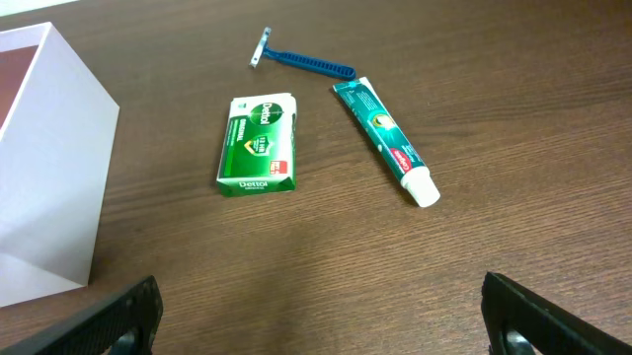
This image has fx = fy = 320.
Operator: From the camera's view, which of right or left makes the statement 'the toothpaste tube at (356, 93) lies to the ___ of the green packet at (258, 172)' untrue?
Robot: left
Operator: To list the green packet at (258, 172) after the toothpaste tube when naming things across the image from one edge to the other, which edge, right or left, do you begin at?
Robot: right
